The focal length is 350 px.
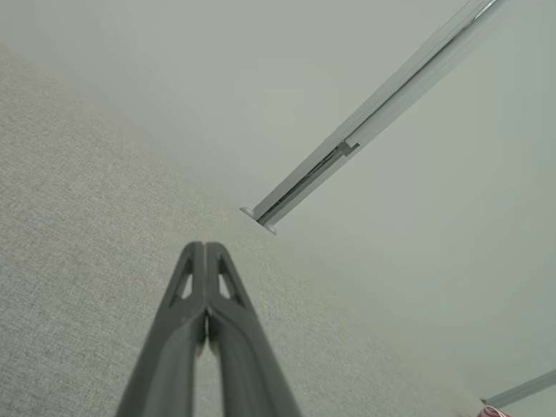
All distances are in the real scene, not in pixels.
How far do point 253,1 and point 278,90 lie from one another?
0.528 feet

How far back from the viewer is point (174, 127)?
725 millimetres

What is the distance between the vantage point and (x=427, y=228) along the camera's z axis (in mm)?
903

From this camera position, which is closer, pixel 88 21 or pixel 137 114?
pixel 88 21

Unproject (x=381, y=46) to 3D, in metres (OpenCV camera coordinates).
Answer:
(0.186, -0.297, 0.696)

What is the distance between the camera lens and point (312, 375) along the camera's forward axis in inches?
12.30

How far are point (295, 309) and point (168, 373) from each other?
12.87 inches

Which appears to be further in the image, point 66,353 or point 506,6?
point 506,6

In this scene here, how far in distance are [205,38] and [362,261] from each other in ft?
2.10

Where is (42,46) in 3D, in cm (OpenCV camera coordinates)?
(-45.1, -31.9, 61.4)

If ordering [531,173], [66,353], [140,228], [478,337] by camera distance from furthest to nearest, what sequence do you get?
[478,337]
[531,173]
[140,228]
[66,353]

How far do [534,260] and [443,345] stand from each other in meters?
0.35

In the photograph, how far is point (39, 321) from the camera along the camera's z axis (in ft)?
0.54

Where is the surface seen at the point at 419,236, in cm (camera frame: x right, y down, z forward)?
(33.5, 7.0, 91.2)

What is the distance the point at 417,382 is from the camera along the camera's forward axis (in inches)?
19.47

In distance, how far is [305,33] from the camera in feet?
2.19

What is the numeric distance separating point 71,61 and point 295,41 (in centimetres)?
43.3

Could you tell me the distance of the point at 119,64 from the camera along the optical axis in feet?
2.14

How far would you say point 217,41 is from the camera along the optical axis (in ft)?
2.15

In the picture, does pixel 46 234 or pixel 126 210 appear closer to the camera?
pixel 46 234

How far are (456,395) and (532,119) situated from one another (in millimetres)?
556

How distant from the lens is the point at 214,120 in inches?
28.64

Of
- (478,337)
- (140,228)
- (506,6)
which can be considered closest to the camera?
(140,228)
